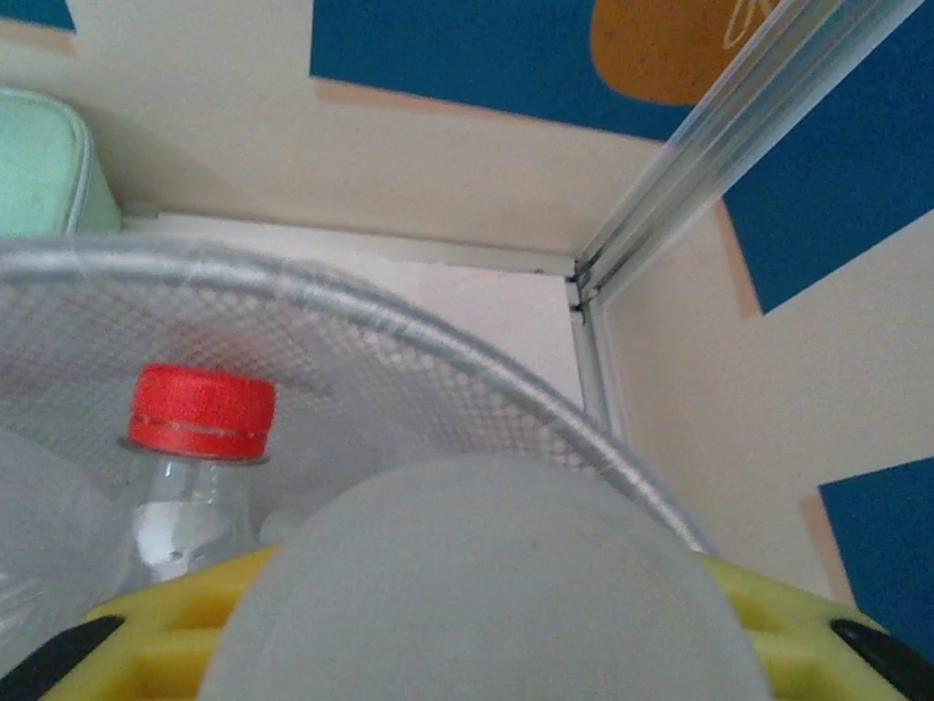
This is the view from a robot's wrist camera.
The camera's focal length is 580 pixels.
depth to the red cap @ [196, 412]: 5 inches
